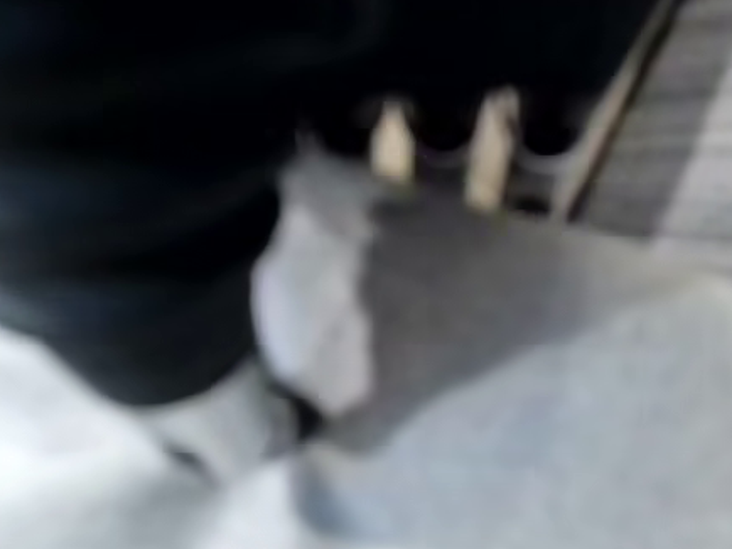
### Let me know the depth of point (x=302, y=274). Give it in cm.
Point (x=302, y=274) sits about 12.8 cm away.

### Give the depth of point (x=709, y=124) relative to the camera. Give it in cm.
38.7 cm from the camera.

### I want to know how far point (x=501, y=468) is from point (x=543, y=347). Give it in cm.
Straight line: 2.6 cm.

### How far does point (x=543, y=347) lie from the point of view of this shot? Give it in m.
It's 0.104 m away.

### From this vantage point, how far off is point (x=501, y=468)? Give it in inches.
That's 3.6 in.

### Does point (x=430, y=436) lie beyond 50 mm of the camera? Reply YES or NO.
YES

